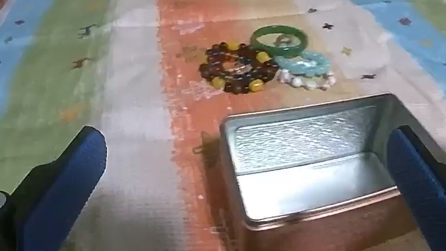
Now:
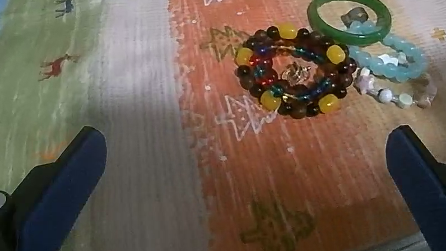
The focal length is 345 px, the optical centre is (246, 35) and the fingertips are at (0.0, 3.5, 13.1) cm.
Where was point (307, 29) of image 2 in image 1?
[245, 44]
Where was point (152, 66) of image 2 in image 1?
[144, 65]
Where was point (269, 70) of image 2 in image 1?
[219, 66]
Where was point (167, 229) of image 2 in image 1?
[146, 144]
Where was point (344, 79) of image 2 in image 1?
[267, 71]
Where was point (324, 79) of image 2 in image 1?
[254, 71]
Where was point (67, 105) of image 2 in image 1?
[86, 85]
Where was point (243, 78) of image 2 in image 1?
[202, 71]
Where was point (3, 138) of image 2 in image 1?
[37, 102]
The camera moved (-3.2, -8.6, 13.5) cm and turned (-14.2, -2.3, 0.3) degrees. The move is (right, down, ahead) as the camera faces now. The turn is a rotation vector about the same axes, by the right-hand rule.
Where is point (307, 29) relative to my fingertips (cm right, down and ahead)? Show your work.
Match in image 1: (245, 44)
Lens distortion: small
With the camera's turn undone = (245, 44) rotated by (14.2, 2.3, -0.3) degrees = (259, -43)
Parallax in y = -43 - 29 = -72 px
Pixels from centre = -43 - 35 = -78 px
Depth = (focal length * move down - pixels from centre * move ahead) / parallax = (345 * (-8.6) - (-78) * 13.5) / (-72) = (-2967 - (-1053)) / (-72) = -1914 / (-72) = 26.6 cm
Right of the camera = (x - centre x) * depth / focal length = (307 - 246) * 26.6 / 345 = 4.7 cm
Down from the camera = (y - centre y) * depth / focal length = (29 - 35) * 26.6 / 345 = -0.5 cm
Offset = (right, down, depth) - fingertips = (4.7, -0.5, 26.6) - (0.0, 3.5, 13.1) = (4.7, -4.0, 13.5) cm
Would the fingertips close on that exact spot? no
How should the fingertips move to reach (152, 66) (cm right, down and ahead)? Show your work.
Match in image 1: (144, 65)
Lens distortion: small
With the camera's turn undone = (144, 65) rotated by (14.2, 2.3, -0.3) degrees = (158, -20)
Parallax in y = -20 - 66 = -86 px
Pixels from centre = -20 - 35 = -55 px
Depth = (focal length * move down - pixels from centre * move ahead) / parallax = (345 * (-8.6) - (-55) * 13.5) / (-86) = (-2967 - (-742.5)) / (-86) = -2224.5 / (-86) = 25.9 cm
Right of the camera: about -7.3 cm
Down from the camera: about 2.5 cm
Offset = (right, down, depth) - fingertips = (-7.3, 2.5, 25.9) - (0.0, 3.5, 13.1) = (-7.3, -1.0, 12.8) cm
Would the fingertips close on that exact spot? no
